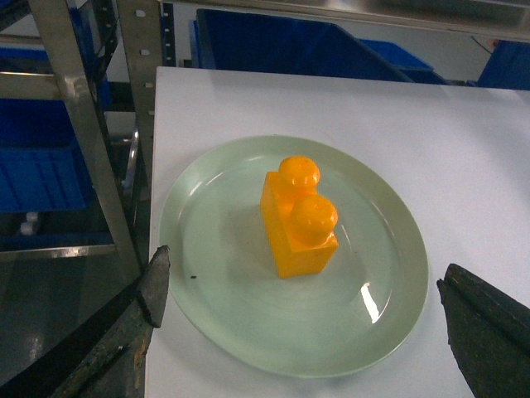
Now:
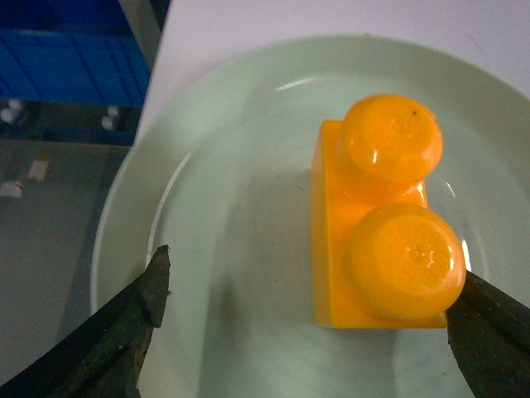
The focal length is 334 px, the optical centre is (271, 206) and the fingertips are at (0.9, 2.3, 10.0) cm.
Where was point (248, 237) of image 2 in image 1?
[233, 242]
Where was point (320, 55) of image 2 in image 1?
[254, 146]
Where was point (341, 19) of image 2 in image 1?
[257, 128]
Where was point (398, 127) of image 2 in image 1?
[301, 167]
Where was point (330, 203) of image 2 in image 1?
[279, 204]
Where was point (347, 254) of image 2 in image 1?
[293, 217]
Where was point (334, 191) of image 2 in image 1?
[280, 200]
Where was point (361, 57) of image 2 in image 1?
[274, 145]
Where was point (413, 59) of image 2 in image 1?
[300, 144]
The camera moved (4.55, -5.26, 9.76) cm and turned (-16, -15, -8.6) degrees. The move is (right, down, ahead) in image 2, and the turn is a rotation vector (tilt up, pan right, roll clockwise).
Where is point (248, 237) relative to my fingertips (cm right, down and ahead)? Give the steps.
Same point in image 1: (233, 242)
Lens distortion: small
Without the rotation = (233, 242) rotated by (16, 15, 8.6) degrees = (323, 148)
Shift in y = 148 − 237 = -89 px
Pixels from centre = 148 − 206 = -58 px
Depth = (focal length × move down − pixels from centre × move ahead) ÷ shift = (334 × (-5.26) − (-58) × 9.76) ÷ (-89) = (-1756.84 − (-566.08)) ÷ (-89) = -1190.76 ÷ (-89) = 13.4 cm
Right of the camera = (x − centre x) × depth ÷ focal length = (248 − 271) × 13.4 ÷ 334 = -0.9 cm
Down from the camera = (y − centre y) × depth ÷ focal length = (237 − 206) × 13.4 ÷ 334 = 1.2 cm
Offset = (right, down, depth) − fingertips = (-0.9, 1.2, 13.4) − (0.9, 2.3, 10.0) = (-1.8, -1.1, 3.4) cm
Between the fingers? no
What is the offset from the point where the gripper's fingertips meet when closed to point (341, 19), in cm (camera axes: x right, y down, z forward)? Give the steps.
Same point in image 1: (257, 128)
Lens distortion: small
Without the rotation = (257, 128) rotated by (16, 15, 8.6) degrees = (371, 21)
Shift in x = 371 − 341 = 30 px
Pixels from centre = 371 − 271 = 100 px
Depth = (focal length × move right − pixels from centre × move ahead) ÷ shift = (334 × 4.55 − 100 × 9.76) ÷ 30 = (1519.7 − 976) ÷ 30 = 543.7 ÷ 30 = 18.1 cm
Right of the camera = (x − centre x) × depth ÷ focal length = (341 − 271) × 18.1 ÷ 334 = 3.8 cm
Down from the camera = (y − centre y) × depth ÷ focal length = (19 − 206) × 18.1 ÷ 334 = -10.1 cm
Offset = (right, down, depth) − fingertips = (3.8, -10.1, 18.1) − (0.9, 2.3, 10.0) = (2.9, -12.4, 8.1) cm
Between the fingers? no
